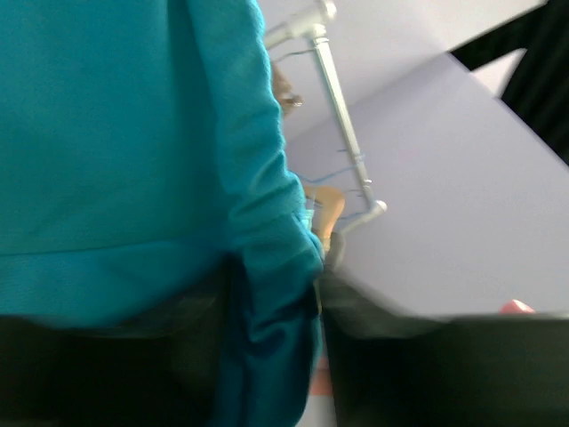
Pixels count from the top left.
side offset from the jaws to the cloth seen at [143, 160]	left by 4.8 centimetres
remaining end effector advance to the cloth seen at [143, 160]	1.8 centimetres
